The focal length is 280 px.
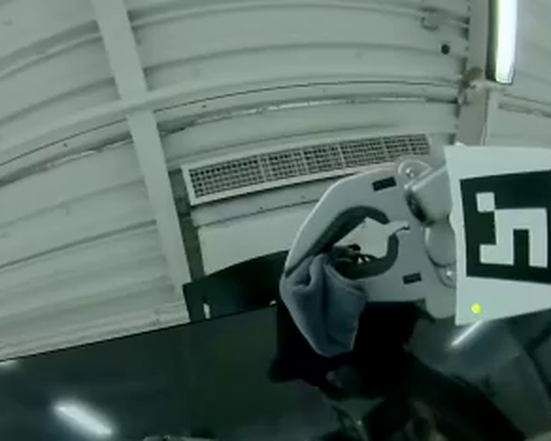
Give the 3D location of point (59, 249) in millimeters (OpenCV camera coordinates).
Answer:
(-1154, 107, 1256)

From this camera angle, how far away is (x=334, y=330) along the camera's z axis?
0.203m

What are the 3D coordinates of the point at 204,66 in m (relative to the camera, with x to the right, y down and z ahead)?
(-0.261, -0.684, 1.226)

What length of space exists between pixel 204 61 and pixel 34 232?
1.200 meters

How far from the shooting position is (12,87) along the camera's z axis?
2.816 feet

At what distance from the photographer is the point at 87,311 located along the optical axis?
148.6cm

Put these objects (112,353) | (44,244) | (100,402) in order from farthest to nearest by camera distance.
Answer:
(44,244) > (112,353) > (100,402)

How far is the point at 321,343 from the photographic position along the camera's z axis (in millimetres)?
199

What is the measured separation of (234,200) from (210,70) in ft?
1.925

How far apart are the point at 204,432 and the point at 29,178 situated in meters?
1.460

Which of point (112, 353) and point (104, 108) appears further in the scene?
point (104, 108)

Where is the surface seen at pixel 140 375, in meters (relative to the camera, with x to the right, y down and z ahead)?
(-0.096, 0.117, 0.176)

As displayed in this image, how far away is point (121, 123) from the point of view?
115.8 cm

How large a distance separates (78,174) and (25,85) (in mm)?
471

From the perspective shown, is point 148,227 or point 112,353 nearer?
point 112,353

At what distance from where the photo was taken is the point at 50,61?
2.962 feet

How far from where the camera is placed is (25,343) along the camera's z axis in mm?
1121

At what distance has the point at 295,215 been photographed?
1.370 m

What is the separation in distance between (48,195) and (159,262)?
2.413 ft

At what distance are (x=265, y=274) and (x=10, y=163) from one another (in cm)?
136.1

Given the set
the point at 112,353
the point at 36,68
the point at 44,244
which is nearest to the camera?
the point at 112,353

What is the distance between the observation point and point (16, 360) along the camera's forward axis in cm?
15.9

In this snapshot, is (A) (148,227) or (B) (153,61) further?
(A) (148,227)
